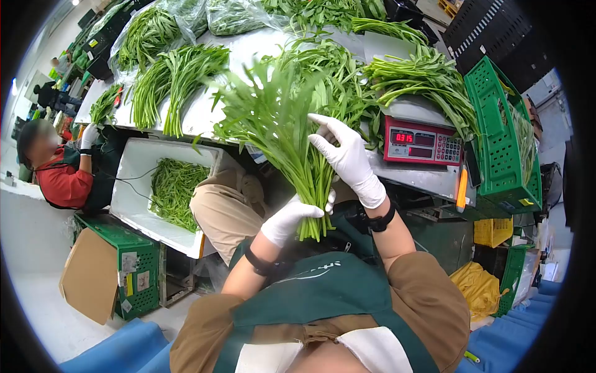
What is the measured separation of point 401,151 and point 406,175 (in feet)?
0.262

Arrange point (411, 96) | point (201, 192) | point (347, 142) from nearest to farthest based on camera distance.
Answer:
point (347, 142) → point (411, 96) → point (201, 192)

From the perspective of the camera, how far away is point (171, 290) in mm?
894

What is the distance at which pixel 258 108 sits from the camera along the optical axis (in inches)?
10.50

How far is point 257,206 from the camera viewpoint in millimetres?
874

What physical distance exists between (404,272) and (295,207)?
24.5cm

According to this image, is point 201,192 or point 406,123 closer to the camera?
point 406,123

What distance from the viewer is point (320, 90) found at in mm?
409

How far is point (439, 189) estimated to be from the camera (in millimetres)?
441

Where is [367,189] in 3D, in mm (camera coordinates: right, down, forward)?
(135, 9, 306)

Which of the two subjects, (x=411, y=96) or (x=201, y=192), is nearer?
(x=411, y=96)

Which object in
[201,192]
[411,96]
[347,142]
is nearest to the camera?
[347,142]

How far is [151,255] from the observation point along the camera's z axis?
72.4 cm

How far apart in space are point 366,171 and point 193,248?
0.643 meters

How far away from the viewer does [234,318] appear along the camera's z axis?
231mm

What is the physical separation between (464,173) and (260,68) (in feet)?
2.193

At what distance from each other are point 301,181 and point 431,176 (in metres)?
0.418

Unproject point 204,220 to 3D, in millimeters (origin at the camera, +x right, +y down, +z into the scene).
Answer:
(-244, 106, 512)

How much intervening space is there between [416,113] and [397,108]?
0.056 metres

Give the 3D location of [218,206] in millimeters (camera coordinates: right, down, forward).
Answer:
(-198, 64, 514)

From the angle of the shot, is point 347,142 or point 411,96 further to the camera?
point 411,96

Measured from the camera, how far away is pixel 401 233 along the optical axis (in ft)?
1.077

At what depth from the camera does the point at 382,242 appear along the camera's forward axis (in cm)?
34.3
